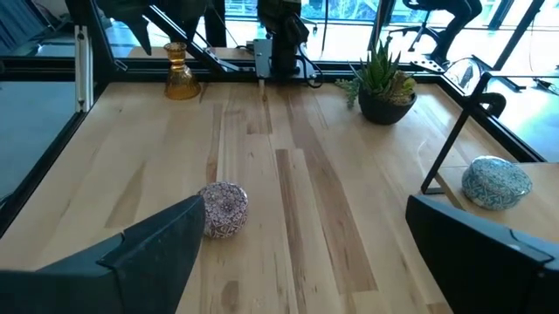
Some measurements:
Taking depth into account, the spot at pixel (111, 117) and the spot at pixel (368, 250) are 0.462 m apart.
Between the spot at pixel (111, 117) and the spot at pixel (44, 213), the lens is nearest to the spot at pixel (44, 213).
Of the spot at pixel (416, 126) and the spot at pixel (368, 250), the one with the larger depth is the spot at pixel (416, 126).
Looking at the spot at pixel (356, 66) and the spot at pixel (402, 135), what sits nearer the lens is the spot at pixel (402, 135).
